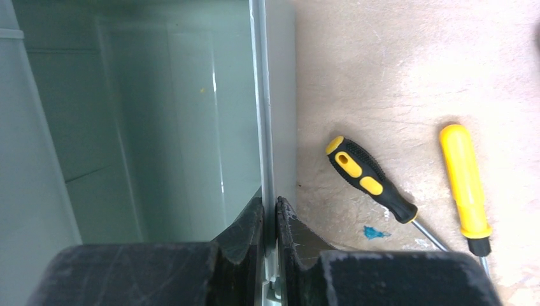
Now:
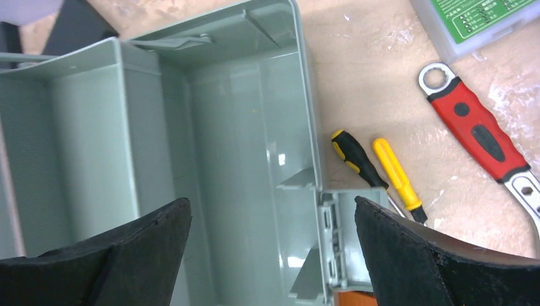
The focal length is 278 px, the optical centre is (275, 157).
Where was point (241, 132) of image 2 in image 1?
[221, 94]
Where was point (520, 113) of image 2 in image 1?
out of view
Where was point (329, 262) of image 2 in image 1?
out of view
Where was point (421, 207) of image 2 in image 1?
[487, 237]
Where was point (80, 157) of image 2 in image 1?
out of view
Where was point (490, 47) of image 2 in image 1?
out of view
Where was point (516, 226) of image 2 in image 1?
out of view
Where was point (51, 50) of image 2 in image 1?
out of view
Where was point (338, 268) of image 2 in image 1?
out of view
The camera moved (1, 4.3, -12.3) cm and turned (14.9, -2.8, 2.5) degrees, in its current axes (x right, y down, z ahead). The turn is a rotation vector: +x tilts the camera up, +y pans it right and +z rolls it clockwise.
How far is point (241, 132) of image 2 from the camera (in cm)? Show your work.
Match in image 1: (221, 94)
Lens distortion: small
With the camera's turn undone = (221, 94) rotated by (-14.9, 2.8, -2.5) degrees = (235, 170)
Disparity in y = 170 − 132 = 38 px
Pixels from centre = 170 − 157 = 13 px
Depth = (focal length × move down − pixels from centre × move ahead) ÷ disparity = (278 × 4.3 − 13 × (-12.3)) ÷ 38 = (1195.4 − (-159.9)) ÷ 38 = 1355.3 ÷ 38 = 35.7 cm
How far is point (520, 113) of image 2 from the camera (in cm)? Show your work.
Match in image 1: out of view, so can't triangulate
Depth by eye ≈ 26.1 cm
